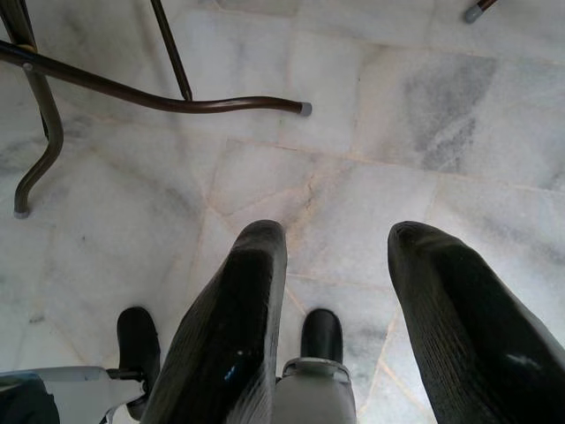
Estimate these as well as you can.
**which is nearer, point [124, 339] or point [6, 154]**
Point [124, 339]

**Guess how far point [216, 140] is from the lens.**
0.734 m

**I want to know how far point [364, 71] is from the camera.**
0.729 m

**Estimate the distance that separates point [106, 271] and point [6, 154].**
0.371 m

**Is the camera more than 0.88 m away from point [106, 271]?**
No

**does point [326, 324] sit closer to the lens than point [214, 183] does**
Yes

